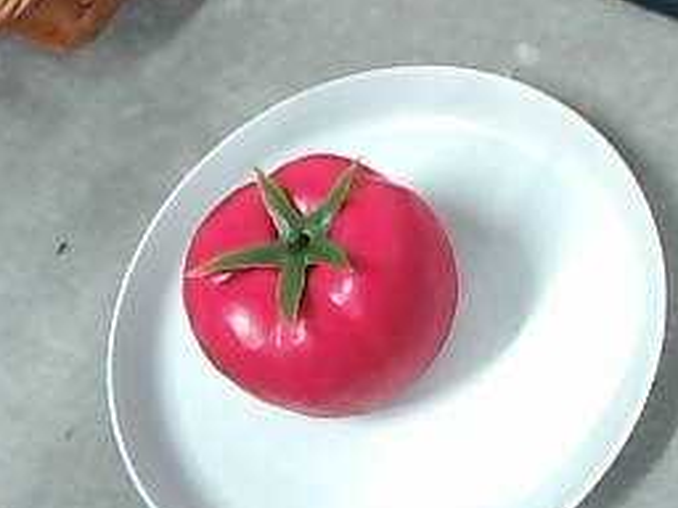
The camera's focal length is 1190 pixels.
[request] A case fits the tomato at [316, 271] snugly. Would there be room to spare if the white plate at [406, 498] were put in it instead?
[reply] No.
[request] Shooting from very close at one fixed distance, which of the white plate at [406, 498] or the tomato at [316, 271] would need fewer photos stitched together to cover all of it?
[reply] The tomato.
